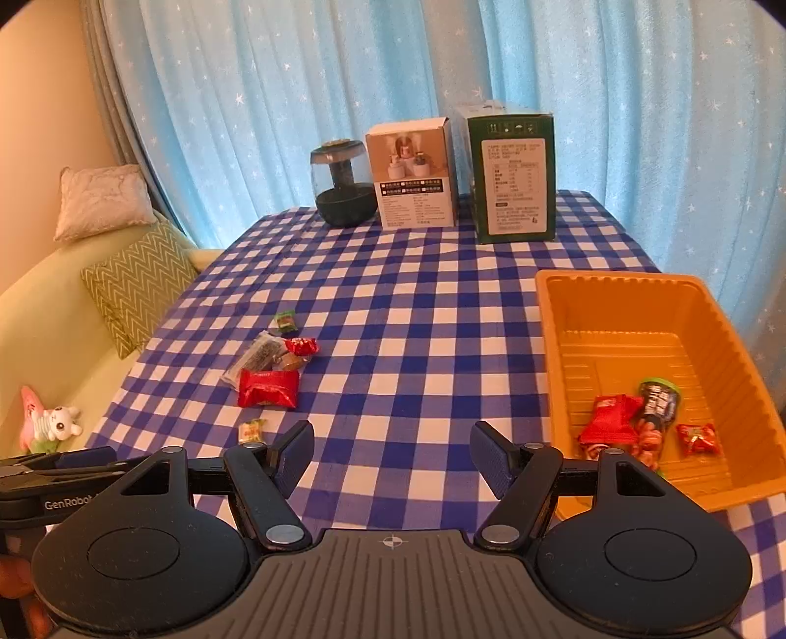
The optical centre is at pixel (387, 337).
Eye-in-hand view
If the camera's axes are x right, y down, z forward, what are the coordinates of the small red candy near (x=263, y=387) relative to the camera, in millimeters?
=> (-133, 49, 365)
